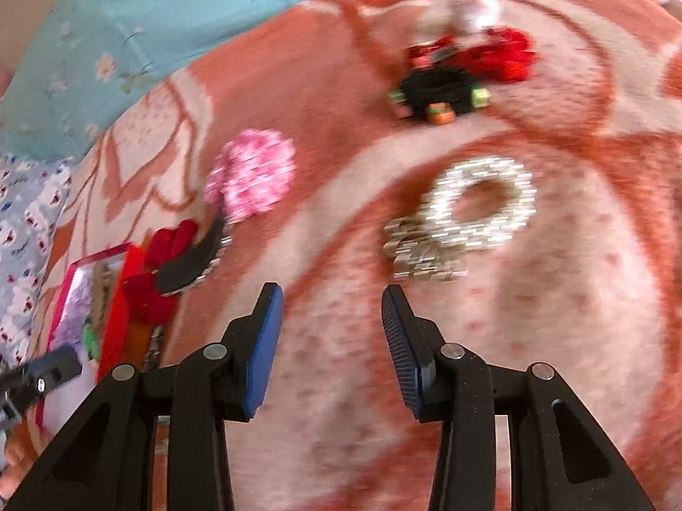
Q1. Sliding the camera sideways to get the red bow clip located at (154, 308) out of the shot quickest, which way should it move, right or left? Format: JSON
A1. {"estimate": "right"}

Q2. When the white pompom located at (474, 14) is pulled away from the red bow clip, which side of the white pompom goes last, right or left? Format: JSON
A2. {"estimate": "left"}

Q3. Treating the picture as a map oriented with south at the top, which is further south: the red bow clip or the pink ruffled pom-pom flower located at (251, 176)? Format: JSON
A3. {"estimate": "the pink ruffled pom-pom flower"}

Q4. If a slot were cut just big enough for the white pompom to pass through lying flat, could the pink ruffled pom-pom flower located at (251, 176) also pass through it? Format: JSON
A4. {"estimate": "no"}

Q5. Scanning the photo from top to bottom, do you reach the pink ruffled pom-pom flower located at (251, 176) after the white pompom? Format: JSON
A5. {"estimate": "yes"}

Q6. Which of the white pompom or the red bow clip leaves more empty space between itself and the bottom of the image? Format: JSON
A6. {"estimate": "the white pompom"}

